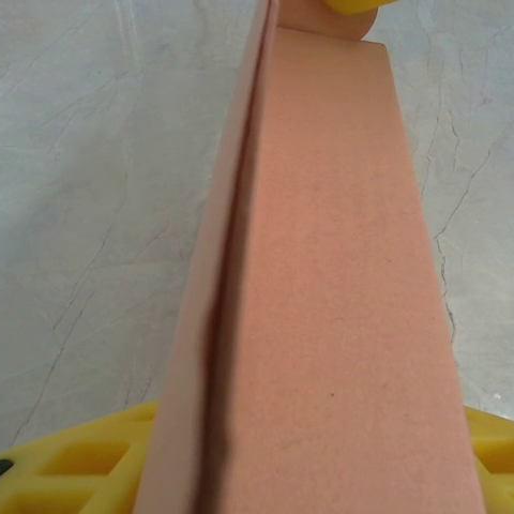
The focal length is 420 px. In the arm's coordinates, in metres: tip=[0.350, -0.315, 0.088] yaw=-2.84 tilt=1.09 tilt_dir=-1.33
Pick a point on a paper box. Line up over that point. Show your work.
Paper box: pixel (322, 300)
Where the gripper would land: (297, 417)
Error right in the picture ≈ -0.002 m
Error up in the picture ≈ 0.003 m
Picture right, in the arm's axes = (cos(yaw), sin(yaw)) = (cos(-2.84), sin(-2.84)) = (-0.955, -0.297)
Picture up, in the arm's axes = (-sin(yaw), cos(yaw)) = (0.297, -0.955)
Move = error right × picture right + error up × picture up = -0.002 × (-0.955, -0.297) + 0.003 × (0.297, -0.955) = (0.003, -0.002) m
Goal = tip + move = (0.350, -0.315) + (0.003, -0.002) = (0.353, -0.317) m
Distance to move = √(0.003² + (-0.002)²) = 0.004 m
Lined up to begin with (within 0.02 m)? 0.004 < 0.02, so yes
